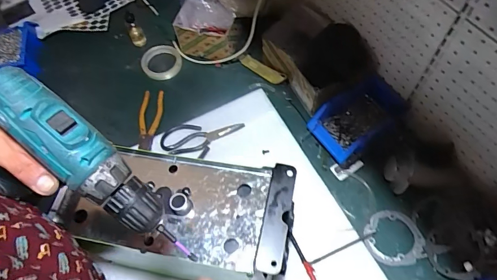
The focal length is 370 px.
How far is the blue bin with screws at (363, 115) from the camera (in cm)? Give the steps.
Edges: (324, 148), (388, 84)
Real span ≈ 19.8 cm
Apparent span = √((388 - 324)² + (148 - 84)²) = 91 px
Distance from the camera = focal length × real span / apparent span = 370 × 19.8 / 91 = 80.5 cm
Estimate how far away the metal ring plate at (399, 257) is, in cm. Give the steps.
Edges: (363, 240), (425, 240)
Real span ≈ 12.0 cm
Apparent span = 425 - 363 = 62 px
Distance from the camera = focal length × real span / apparent span = 370 × 12.0 / 62 = 71.6 cm
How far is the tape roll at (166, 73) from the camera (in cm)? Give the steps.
Edges: (140, 62), (182, 62)
Real span ≈ 10.2 cm
Apparent span = 182 - 140 = 42 px
Distance from the camera = focal length × real span / apparent span = 370 × 10.2 / 42 = 89.9 cm
